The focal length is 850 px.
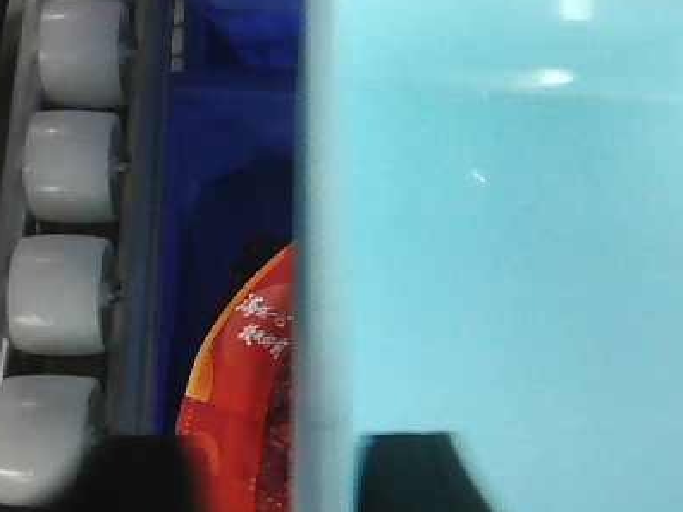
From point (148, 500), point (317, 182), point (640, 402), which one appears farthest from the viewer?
point (640, 402)

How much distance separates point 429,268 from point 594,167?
0.05m

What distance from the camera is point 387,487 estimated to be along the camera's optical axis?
0.10m

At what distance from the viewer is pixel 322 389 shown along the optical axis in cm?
11.7

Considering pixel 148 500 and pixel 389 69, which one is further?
pixel 389 69

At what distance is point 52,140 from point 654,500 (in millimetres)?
178

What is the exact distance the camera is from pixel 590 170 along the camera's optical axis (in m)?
0.23

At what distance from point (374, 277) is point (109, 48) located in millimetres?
105

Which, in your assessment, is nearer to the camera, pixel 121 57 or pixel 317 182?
pixel 317 182

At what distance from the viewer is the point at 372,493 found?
0.10 m

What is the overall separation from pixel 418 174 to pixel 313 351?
107mm

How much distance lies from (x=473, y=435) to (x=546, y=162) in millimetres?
74

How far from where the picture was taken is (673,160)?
233mm

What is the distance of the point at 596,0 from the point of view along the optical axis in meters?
0.21

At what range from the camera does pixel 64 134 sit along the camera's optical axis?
0.739 feet

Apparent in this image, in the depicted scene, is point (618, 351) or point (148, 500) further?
point (618, 351)

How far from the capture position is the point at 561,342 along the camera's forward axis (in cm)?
21.9

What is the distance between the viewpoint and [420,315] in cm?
22.3

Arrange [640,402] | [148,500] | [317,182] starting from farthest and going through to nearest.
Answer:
[640,402] → [317,182] → [148,500]

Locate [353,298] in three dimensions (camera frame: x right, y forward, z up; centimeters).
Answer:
(0.3, 22.7, -1.1)

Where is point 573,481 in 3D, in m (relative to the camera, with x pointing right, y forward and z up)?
(0.056, 0.214, -0.055)

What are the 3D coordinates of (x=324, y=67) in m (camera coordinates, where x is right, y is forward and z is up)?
(-0.003, 0.137, 0.030)

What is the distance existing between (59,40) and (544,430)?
16.9 centimetres
